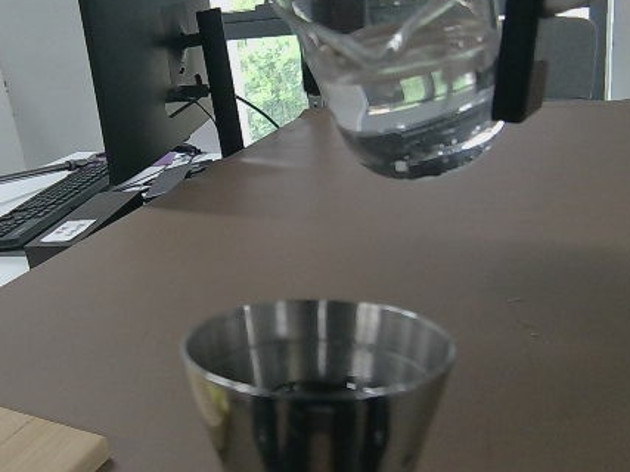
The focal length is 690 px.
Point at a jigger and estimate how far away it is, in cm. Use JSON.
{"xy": [300, 428], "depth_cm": 9.6}
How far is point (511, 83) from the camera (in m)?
0.16
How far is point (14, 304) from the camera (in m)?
0.69
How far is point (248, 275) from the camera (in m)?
0.68
